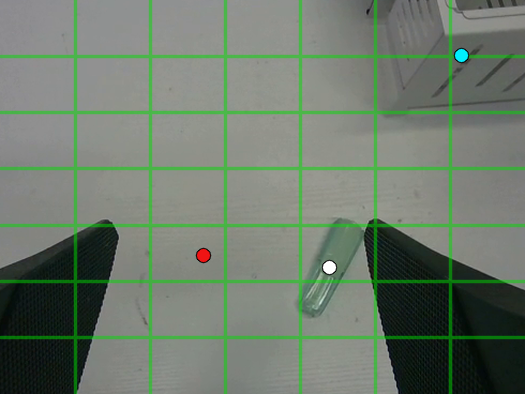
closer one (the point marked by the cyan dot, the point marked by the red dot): the point marked by the cyan dot
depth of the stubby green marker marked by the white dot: 0.345 meters
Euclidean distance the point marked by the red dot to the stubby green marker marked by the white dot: 0.105 meters
